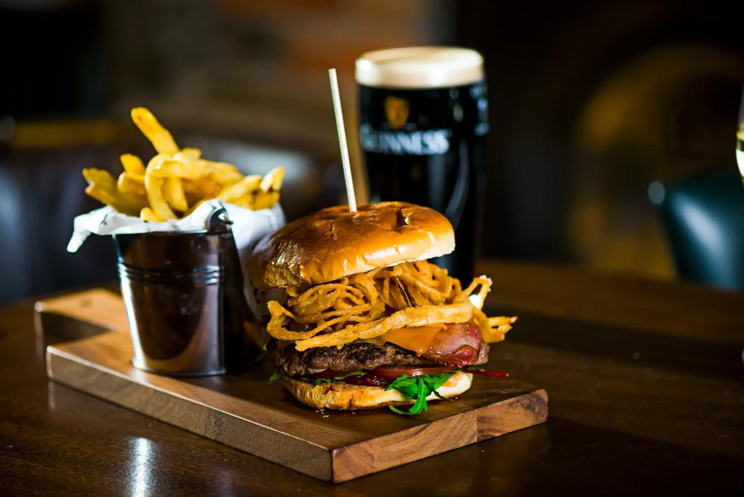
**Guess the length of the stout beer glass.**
around 15.4 cm

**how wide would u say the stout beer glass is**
around 8.2 cm

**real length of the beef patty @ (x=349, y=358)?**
around 10.9 cm

